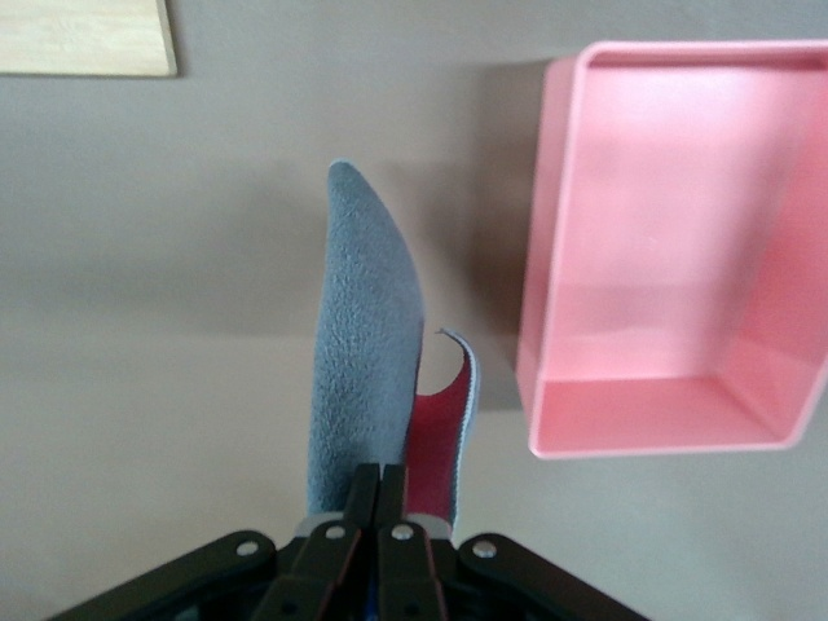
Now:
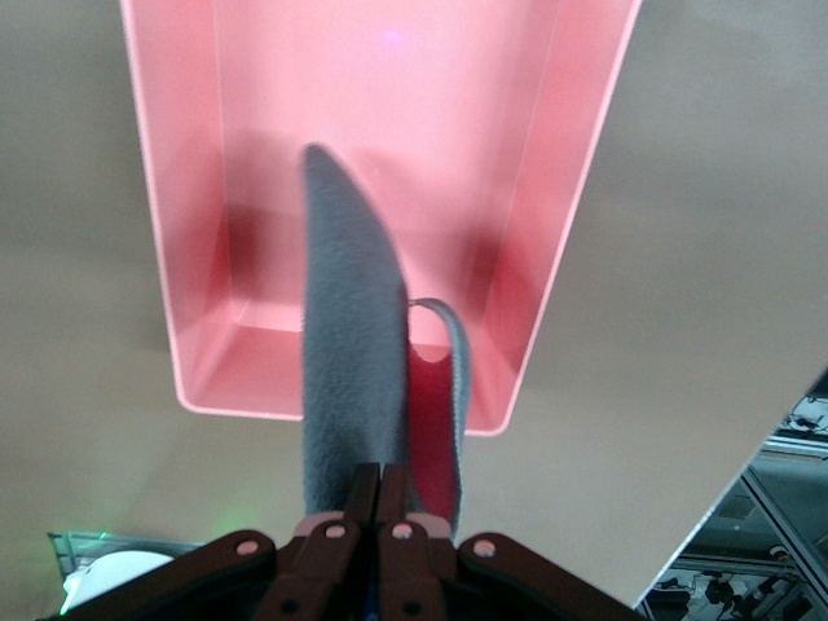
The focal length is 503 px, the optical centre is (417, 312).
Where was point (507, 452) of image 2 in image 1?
[743, 464]
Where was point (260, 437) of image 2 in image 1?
[526, 477]
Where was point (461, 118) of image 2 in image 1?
[728, 189]
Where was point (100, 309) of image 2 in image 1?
hidden
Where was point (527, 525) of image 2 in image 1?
[756, 532]
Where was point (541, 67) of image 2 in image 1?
[798, 140]
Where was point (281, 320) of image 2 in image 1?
[560, 372]
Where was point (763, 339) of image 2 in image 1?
out of view
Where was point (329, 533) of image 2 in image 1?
on the gripper
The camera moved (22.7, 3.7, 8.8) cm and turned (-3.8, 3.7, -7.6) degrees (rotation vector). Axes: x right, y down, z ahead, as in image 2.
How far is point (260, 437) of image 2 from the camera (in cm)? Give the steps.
In image 1: (526, 477)
Lens distortion: small
With the camera's turn undone = (526, 477) rotated by (3.8, -3.7, 7.6) degrees = (471, 450)
Shift in x = 471 - 260 = 211 px
Pixels from centre = 471 - 417 = 54 px
Depth = (focal length * move right - pixels from centre * move ahead) / shift = (503 * 22.7 - 54 * 8.8) / 211 = (11418.1 - 475.2) / 211 = 10942.9 / 211 = 51.9 cm
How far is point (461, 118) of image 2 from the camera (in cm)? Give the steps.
In image 1: (728, 189)
Lens distortion: small
With the camera's turn undone = (728, 189) rotated by (3.8, -3.7, 7.6) degrees = (704, 198)
Shift in x = 704 - 461 = 243 px
Pixels from centre = 704 - 417 = 287 px
Depth = (focal length * move right - pixels from centre * move ahead) / shift = (503 * 22.7 - 287 * 8.8) / 243 = (11418.1 - 2525.6) / 243 = 8892.5 / 243 = 36.6 cm
